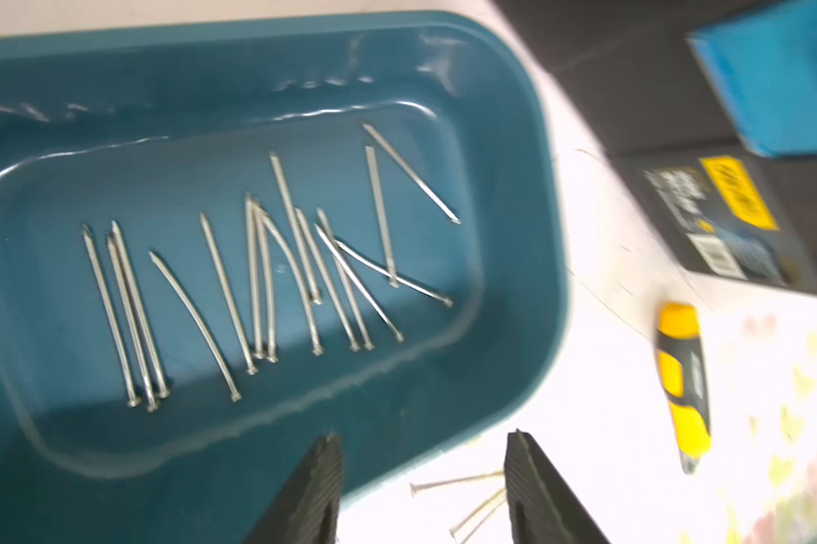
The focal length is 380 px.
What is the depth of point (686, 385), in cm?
29.5
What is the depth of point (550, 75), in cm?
24.2
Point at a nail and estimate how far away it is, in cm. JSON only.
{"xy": [234, 392], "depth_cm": 18.1}
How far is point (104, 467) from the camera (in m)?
0.16
